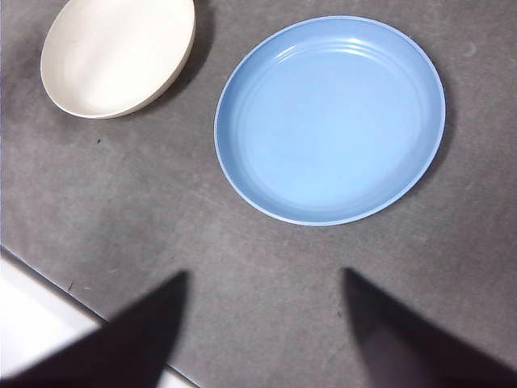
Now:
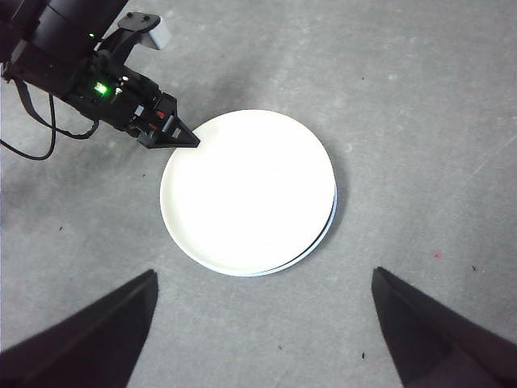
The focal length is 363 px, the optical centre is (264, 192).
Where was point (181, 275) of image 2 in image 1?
[226, 210]
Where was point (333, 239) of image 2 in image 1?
[428, 184]
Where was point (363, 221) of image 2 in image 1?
[477, 162]
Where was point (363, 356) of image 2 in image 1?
hidden
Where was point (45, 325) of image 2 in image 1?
[83, 248]
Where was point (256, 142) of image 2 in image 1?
[333, 39]
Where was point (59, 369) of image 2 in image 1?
on the gripper
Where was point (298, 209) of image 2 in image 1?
[383, 139]
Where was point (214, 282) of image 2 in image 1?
[264, 223]
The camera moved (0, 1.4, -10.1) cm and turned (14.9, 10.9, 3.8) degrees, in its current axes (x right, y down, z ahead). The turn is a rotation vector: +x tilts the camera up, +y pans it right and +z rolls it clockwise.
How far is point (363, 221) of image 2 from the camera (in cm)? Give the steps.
Match in image 1: (477, 162)
Lens distortion: small
Without the rotation = (477, 162) rotated by (-14.9, -10.9, -3.8) degrees = (394, 245)
Disparity in x = 394 - 363 = 31 px
Pixels from centre = 394 - 264 = 130 px
Depth = (focal length · move right - pixels from centre · move ahead) / disparity = (363 · 0 - 130 · (-10.1)) / 31 = (0 - (-1313)) / 31 = 1313 / 31 = 42.4 cm
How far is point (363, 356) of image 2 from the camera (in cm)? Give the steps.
Match in image 1: hidden, so can't triangulate
Depth by eye ≈ 35.6 cm
